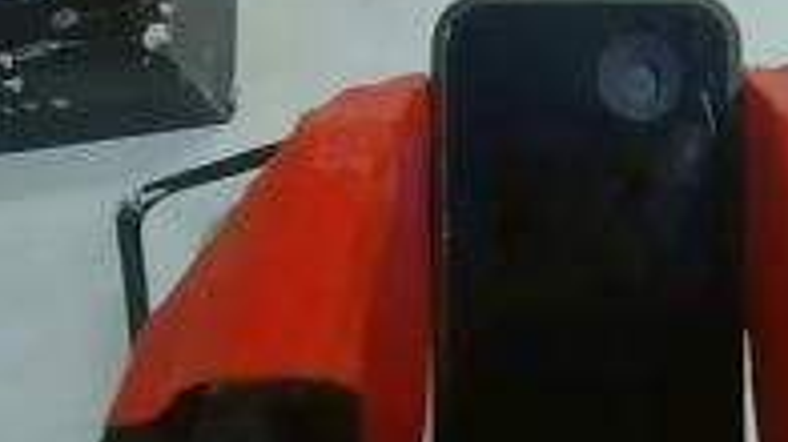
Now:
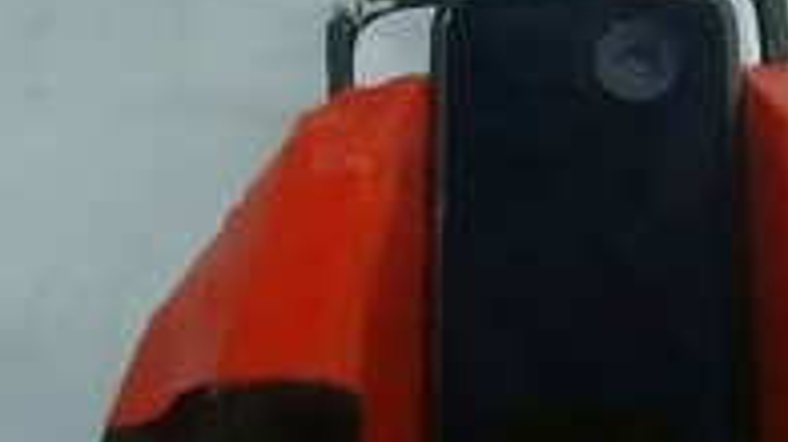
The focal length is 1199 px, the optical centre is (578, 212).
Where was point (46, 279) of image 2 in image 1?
out of view
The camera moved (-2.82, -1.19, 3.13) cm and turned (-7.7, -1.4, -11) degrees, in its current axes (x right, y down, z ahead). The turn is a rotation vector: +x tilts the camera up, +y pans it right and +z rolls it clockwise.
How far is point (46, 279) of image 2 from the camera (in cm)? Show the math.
Match in image 1: out of view, so can't triangulate
Depth ≈ 14.2 cm
